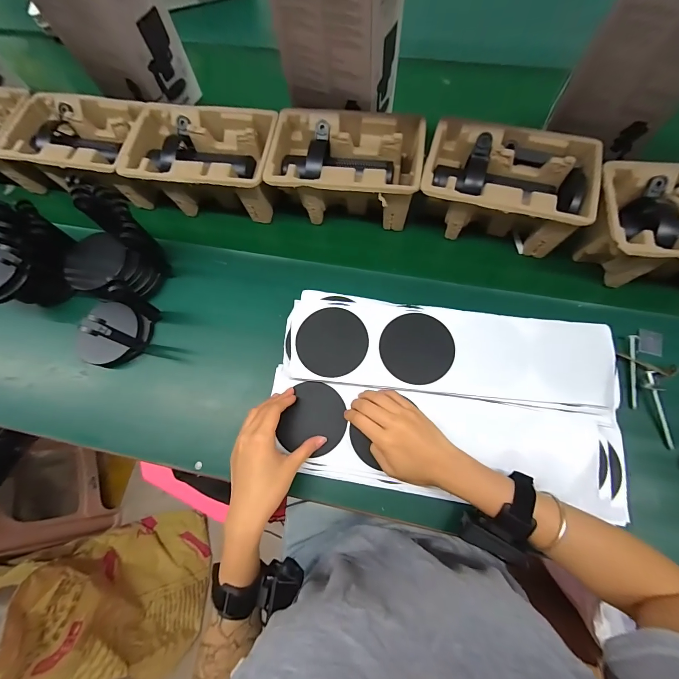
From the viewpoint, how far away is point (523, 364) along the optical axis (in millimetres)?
439

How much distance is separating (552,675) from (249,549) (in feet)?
0.88

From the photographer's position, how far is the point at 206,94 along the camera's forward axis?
1.46 m

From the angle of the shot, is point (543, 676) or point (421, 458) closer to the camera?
point (543, 676)

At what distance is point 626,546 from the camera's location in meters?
0.32

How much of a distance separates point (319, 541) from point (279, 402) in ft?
0.90

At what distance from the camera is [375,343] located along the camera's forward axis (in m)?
0.43

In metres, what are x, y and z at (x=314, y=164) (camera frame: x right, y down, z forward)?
(-0.036, -0.255, 0.485)

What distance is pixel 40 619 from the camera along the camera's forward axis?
25.39 inches

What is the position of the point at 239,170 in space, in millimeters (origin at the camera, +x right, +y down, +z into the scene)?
(-156, -264, 518)

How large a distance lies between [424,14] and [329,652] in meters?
0.92

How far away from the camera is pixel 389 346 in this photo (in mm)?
433

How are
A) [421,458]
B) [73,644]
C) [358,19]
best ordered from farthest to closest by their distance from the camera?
1. [73,644]
2. [358,19]
3. [421,458]

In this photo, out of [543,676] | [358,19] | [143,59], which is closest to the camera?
[543,676]

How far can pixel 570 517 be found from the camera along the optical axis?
1.119 feet

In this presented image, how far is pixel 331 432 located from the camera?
426mm

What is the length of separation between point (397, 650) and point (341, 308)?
1.129 feet

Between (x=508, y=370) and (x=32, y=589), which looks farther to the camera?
(x=32, y=589)

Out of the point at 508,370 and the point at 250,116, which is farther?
the point at 250,116

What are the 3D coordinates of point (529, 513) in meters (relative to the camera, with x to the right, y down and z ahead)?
(0.195, 0.179, 0.340)

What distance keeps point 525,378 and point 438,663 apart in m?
0.33

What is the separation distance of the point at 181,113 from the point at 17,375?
0.48 meters

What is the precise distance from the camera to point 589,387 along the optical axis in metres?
0.40
